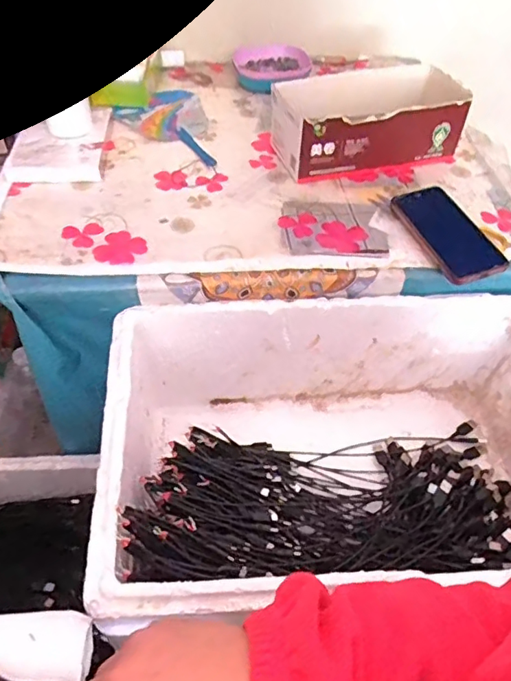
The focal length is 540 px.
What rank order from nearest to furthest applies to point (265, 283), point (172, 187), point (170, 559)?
point (170, 559)
point (265, 283)
point (172, 187)

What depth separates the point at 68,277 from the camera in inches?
24.74

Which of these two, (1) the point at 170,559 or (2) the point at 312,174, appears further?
(2) the point at 312,174

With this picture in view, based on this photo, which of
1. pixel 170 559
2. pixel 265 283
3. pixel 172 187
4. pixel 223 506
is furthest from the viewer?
pixel 172 187

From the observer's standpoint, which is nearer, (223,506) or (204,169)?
(223,506)

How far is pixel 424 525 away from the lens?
62.8 centimetres

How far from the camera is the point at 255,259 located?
2.163 ft

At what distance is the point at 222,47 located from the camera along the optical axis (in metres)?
1.082

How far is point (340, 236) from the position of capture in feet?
2.231

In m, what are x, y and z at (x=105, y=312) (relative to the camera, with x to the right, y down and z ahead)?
(-0.186, -0.035, 0.666)

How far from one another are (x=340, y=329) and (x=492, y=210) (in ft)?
0.898

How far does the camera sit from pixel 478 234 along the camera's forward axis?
2.172 ft

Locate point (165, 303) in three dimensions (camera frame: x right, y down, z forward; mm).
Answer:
(-108, -45, 649)

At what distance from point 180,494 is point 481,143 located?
70.6 centimetres

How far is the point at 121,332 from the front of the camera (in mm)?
623

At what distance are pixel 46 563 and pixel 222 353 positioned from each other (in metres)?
0.428

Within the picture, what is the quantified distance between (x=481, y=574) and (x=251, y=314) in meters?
0.362

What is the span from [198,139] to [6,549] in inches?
27.63

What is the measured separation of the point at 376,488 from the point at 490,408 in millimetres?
213

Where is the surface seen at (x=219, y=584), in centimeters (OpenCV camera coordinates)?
(-3.0, 20.2, 44.3)

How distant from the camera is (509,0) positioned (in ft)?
3.626

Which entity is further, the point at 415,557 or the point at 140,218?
the point at 140,218

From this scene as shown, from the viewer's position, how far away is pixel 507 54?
3.912 ft
